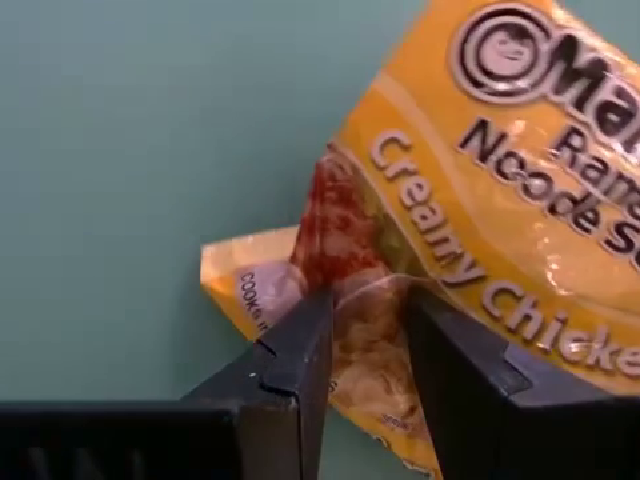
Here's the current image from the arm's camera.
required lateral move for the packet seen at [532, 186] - right
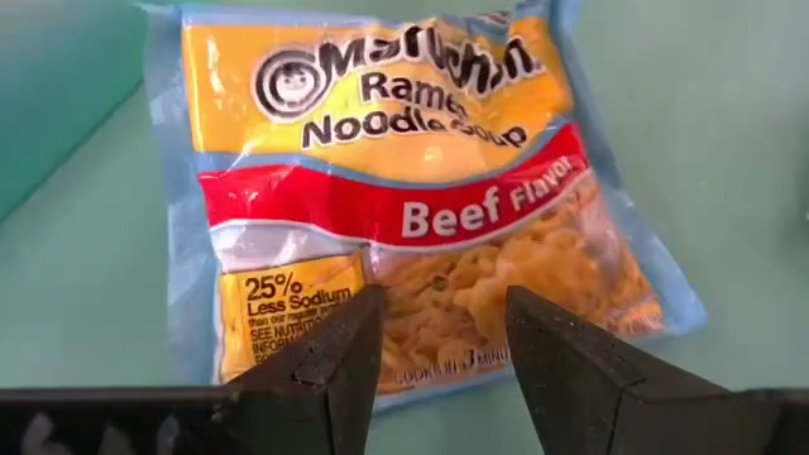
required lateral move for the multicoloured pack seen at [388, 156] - left
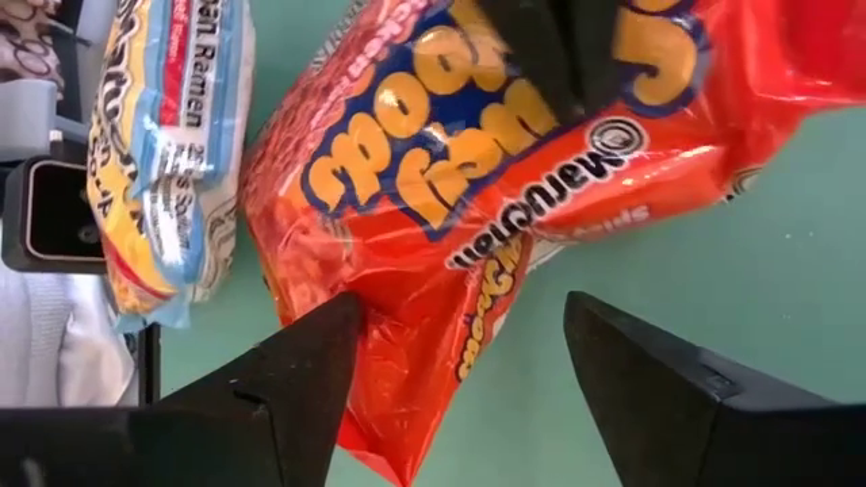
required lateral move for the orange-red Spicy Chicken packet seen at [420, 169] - left
